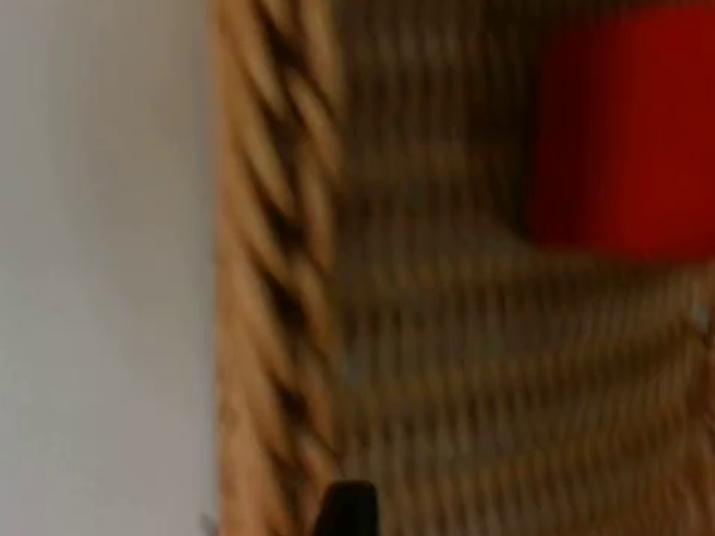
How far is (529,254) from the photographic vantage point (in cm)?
22.1

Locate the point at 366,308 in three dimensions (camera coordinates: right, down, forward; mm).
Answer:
(2, 9, 200)

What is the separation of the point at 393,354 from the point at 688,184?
2.80 inches

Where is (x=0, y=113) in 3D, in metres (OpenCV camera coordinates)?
(-0.062, -0.027, 0.164)

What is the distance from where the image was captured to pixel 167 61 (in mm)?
177

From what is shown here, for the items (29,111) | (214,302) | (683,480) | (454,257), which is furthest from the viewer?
(683,480)

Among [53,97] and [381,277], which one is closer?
[53,97]

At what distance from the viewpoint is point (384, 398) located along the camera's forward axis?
205mm

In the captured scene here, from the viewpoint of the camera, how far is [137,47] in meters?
0.174

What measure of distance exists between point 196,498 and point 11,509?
0.118 ft

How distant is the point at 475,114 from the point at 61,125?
0.293 feet

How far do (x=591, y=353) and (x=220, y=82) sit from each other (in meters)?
0.118

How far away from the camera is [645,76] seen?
0.173 m

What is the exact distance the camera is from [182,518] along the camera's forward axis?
0.620 feet

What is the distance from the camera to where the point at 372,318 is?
201 mm

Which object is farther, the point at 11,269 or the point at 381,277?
the point at 381,277

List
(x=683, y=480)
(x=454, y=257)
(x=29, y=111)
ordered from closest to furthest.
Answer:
(x=29, y=111), (x=454, y=257), (x=683, y=480)

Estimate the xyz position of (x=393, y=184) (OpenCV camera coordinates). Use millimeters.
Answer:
(8, -18, 199)

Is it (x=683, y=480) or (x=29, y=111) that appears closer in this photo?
(x=29, y=111)

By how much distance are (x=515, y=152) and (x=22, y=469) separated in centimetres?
12.5

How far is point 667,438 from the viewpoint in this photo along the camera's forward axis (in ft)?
0.841

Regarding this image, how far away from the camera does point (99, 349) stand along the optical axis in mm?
177

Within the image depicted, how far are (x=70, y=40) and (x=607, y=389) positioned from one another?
15.5 centimetres
